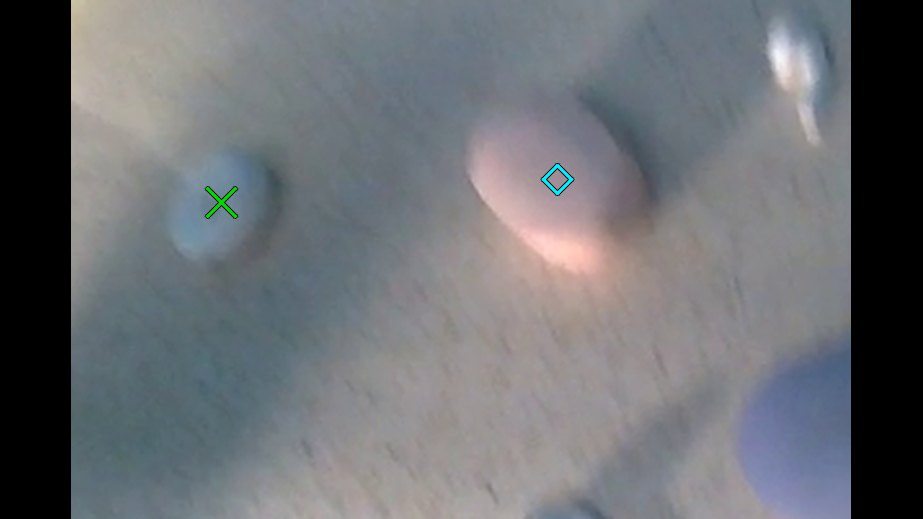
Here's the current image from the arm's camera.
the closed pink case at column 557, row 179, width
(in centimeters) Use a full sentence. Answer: The real width of the closed pink case at column 557, row 179 is roughly 4.1 centimeters.
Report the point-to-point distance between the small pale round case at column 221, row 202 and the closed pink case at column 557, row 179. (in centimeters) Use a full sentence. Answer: distance from the small pale round case at column 221, row 202 to the closed pink case at column 557, row 179 is roughly 16.3 centimeters
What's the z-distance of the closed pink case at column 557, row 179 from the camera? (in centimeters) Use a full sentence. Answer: The closed pink case at column 557, row 179 lies at roughly 29.4 centimeters from the camera.
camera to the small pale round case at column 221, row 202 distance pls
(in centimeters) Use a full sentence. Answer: Looking through the camera, the small pale round case at column 221, row 202 is about 39.9 centimeters away.
